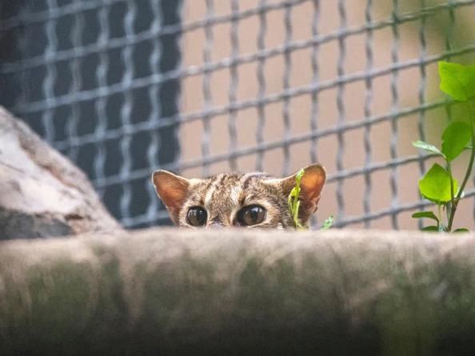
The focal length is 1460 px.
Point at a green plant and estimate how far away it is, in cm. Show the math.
Position in the image: (453, 143)
Edges: (436, 230), (471, 65)
Size in the image = √((471 - 436)² + (230 - 65)²) = 169 px
Real size ≈ 11.5 cm
Distance = focal length × real size / size in the image = 1460 × 11.5 / 169 = 99.3 cm
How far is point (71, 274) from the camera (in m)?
0.73
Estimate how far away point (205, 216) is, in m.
1.37
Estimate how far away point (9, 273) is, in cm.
73.2
